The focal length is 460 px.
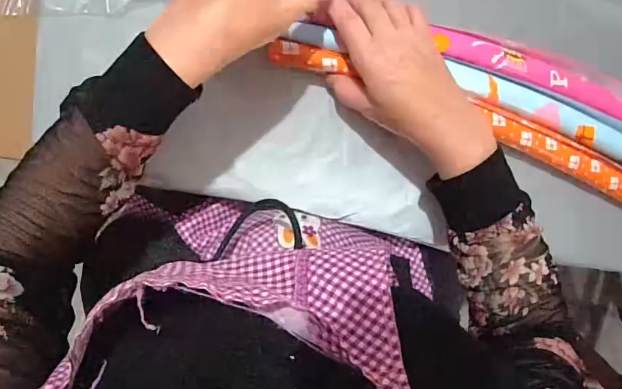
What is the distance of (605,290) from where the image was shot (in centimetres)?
92.4

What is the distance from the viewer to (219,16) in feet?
0.88

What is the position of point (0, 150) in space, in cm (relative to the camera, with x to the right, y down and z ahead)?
(-30.0, -5.3, 37.0)

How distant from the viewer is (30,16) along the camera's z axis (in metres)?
0.35

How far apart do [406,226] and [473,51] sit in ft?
0.57

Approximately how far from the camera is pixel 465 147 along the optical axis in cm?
32.8

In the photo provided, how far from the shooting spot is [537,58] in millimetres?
377

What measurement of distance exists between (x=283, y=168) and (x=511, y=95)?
0.22 metres

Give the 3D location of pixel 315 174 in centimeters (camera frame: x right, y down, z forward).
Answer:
(0.4, -1.8, 40.6)

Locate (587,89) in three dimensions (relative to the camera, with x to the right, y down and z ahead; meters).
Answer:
(0.281, -0.111, 0.386)

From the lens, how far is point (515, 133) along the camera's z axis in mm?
389

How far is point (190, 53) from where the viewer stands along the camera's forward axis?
0.873 ft

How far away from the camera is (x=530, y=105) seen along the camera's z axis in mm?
388

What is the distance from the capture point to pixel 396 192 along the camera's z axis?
415mm
